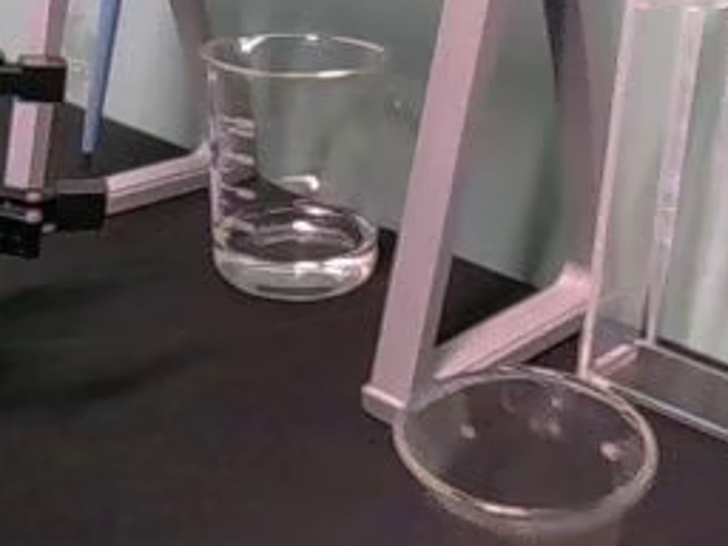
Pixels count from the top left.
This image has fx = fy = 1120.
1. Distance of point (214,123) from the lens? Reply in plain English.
Somewhere near 56.4cm.
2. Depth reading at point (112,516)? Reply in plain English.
It's 41.3cm away.
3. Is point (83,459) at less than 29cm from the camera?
No
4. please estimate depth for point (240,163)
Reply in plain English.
It's roughly 56.1cm from the lens.
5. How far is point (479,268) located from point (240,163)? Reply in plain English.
About 14.8cm, straight-line.
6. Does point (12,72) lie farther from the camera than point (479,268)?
No
